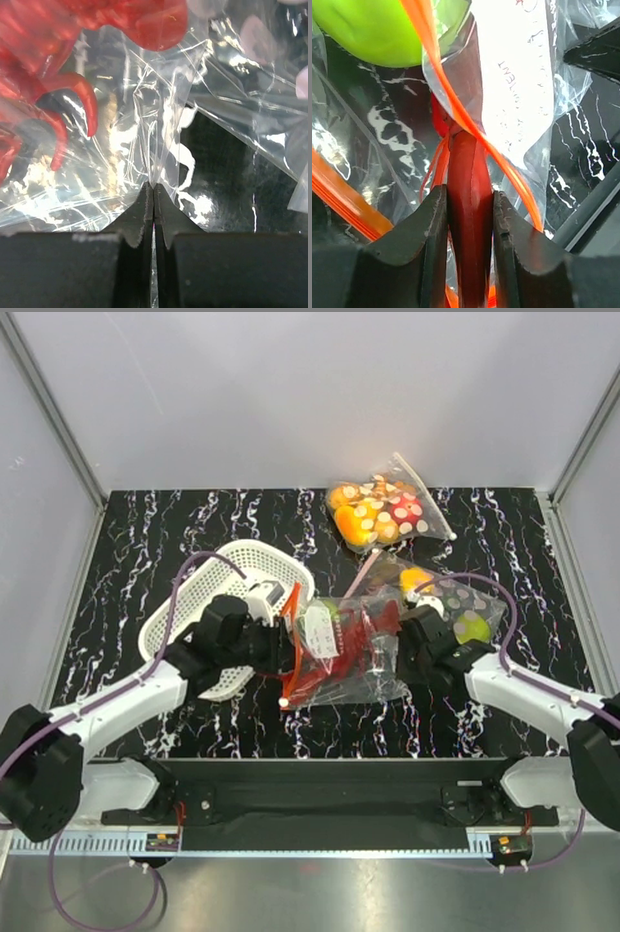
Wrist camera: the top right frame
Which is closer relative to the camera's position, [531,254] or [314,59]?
[531,254]

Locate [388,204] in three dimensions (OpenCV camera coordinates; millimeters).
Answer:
(-58, 38, 240)

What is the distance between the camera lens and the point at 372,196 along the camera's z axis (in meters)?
0.23

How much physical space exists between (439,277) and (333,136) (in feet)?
0.52

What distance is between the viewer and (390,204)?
0.24 metres

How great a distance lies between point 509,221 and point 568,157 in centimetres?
26.6

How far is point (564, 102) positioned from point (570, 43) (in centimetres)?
6.9

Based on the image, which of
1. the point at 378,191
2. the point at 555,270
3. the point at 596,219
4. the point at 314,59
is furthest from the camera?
the point at 596,219

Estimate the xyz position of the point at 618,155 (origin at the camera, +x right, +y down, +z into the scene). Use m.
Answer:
(0.192, 0.003, 0.394)

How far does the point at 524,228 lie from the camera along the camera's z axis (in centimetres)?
9.4

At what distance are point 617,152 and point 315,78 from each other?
34.2cm

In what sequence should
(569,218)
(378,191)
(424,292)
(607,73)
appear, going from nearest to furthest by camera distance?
1. (424,292)
2. (378,191)
3. (607,73)
4. (569,218)

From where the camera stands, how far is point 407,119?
24.8 cm

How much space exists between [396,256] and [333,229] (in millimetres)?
171

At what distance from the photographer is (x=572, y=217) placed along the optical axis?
13.87 inches

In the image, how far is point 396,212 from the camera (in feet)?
0.80

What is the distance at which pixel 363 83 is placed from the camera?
23.1cm

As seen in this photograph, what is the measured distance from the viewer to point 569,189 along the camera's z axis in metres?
0.34

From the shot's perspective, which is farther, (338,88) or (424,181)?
(424,181)

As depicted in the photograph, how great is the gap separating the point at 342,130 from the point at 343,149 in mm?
13

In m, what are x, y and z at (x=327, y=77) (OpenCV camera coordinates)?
(-0.094, -0.052, 0.219)

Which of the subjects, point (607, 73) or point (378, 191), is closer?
point (378, 191)

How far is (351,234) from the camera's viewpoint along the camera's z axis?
0.23 meters
